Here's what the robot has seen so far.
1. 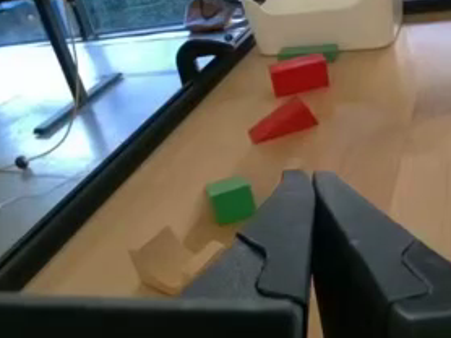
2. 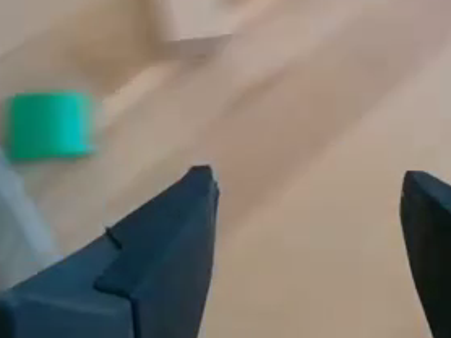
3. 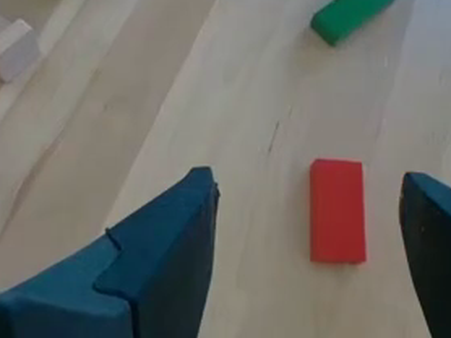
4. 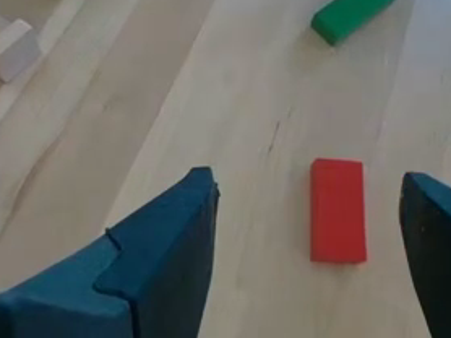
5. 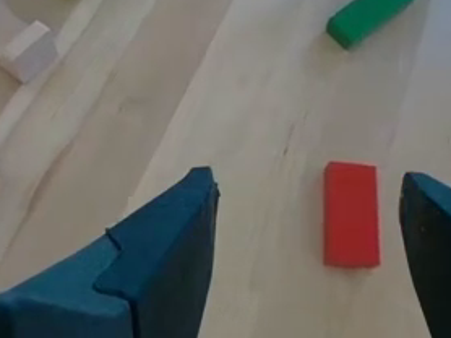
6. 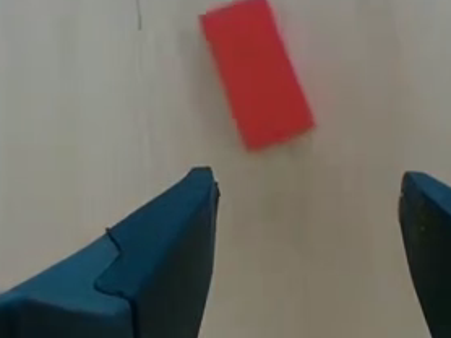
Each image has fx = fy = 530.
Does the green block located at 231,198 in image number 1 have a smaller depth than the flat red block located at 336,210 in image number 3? No.
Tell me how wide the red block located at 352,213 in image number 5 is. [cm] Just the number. 3
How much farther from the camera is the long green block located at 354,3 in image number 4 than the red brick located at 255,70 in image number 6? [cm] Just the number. 17
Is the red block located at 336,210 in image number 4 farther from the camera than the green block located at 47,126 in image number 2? Yes.
